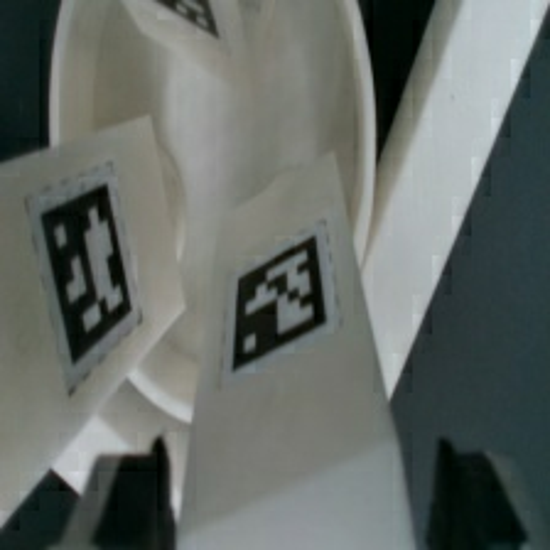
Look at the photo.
### Is the point at (x=497, y=421) more in the foreground than the point at (x=480, y=96)?
No.

### Give the 3D distance separating the point at (x=480, y=96) and the point at (x=384, y=87).
1.4 inches.

### Is the point at (x=82, y=450) out past 10 inches from the camera?
No.

### What distance separates the point at (x=298, y=92) from the camera?
5.4 inches.

### The point at (x=8, y=330) and the point at (x=337, y=192): which of them is farther from the lens?
The point at (x=337, y=192).

### The point at (x=82, y=450) is how far from the point at (x=8, y=330)?
2.8 inches.

### Report the depth value at the point at (x=384, y=87).
5.5 inches.

### how far away is the point at (x=497, y=421) from the point at (x=337, y=192)
4.1 inches.

